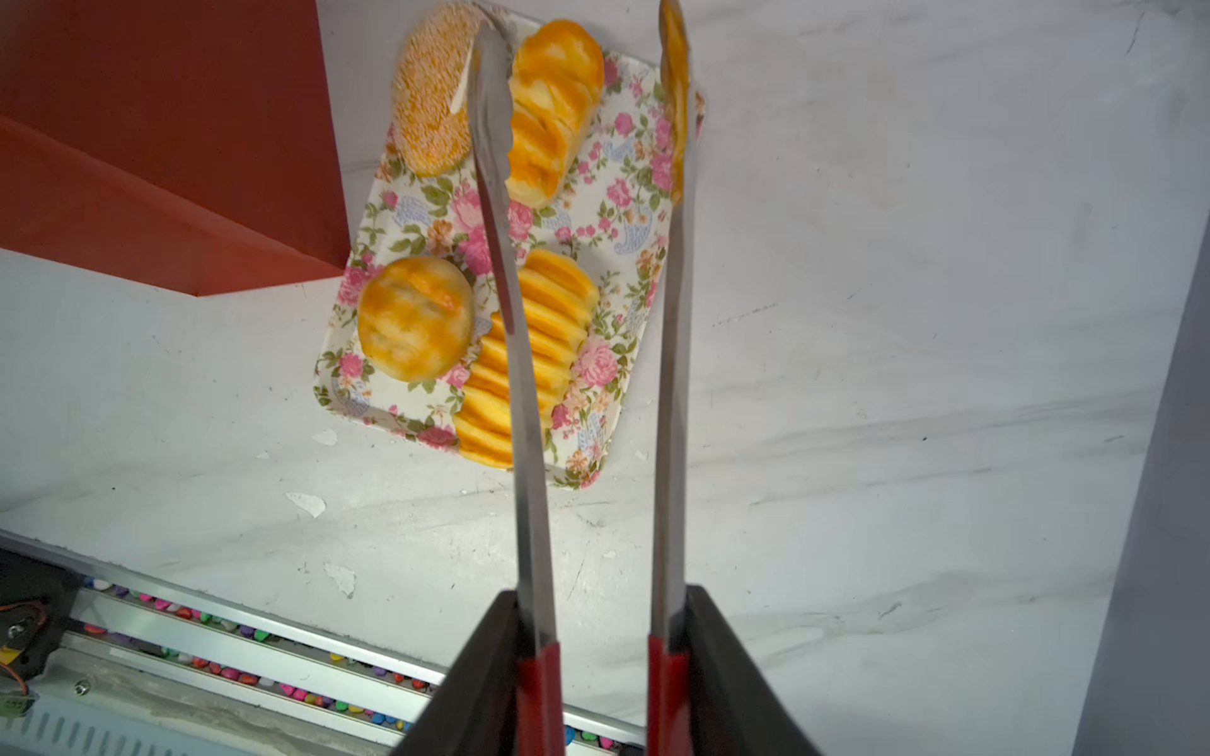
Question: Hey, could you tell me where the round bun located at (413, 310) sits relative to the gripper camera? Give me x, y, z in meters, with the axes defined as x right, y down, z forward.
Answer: [-0.117, -0.035, 0.270]

